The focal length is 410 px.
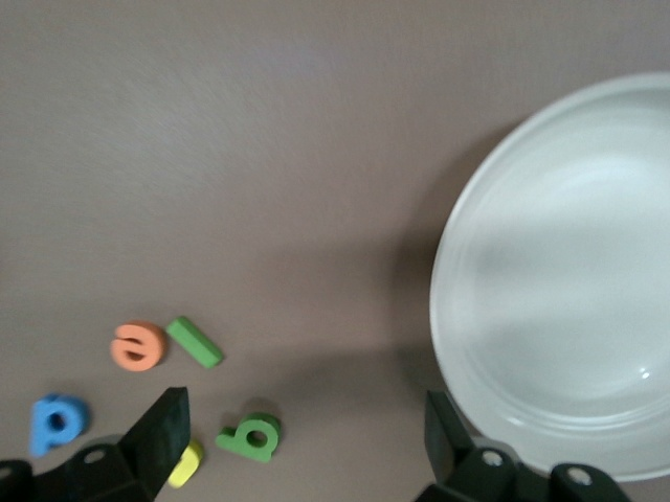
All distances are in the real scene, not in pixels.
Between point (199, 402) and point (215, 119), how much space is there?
15.4 centimetres

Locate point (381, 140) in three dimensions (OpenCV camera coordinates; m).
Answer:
(0.022, -0.057, 0.206)

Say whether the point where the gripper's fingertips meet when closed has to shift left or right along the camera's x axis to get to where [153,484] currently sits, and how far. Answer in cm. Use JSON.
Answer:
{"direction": "left", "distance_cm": 4.4}

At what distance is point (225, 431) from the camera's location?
226 mm

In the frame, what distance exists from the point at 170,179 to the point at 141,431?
0.130m

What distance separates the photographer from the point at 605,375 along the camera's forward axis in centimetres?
22.4

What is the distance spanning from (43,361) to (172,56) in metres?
0.178

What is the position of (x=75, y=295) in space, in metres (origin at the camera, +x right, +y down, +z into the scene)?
(-0.141, 0.023, 0.216)

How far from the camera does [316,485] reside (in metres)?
0.235

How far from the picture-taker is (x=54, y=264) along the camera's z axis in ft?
0.699

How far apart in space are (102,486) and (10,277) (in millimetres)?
173

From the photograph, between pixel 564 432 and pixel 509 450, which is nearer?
pixel 509 450

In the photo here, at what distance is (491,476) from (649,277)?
0.180 meters

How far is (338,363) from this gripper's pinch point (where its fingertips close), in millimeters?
61

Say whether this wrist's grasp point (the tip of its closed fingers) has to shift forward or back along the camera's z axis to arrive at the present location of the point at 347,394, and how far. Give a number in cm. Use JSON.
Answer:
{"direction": "forward", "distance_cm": 6.3}

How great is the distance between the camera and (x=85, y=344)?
0.220m

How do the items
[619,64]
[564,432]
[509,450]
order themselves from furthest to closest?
[564,432] → [619,64] → [509,450]

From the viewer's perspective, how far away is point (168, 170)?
0.679ft

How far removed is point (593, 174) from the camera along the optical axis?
20.6 centimetres

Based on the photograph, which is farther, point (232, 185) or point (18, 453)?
point (18, 453)

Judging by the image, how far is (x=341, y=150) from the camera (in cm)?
20.6

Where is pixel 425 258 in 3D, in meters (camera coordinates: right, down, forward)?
(0.047, 0.003, 0.215)

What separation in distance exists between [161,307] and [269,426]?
0.286ft

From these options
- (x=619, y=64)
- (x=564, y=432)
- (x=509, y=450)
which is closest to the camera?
(x=509, y=450)

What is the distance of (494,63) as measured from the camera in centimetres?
20.1

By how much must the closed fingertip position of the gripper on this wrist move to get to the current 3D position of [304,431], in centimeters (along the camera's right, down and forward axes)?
(-0.8, 4.2, 6.6)
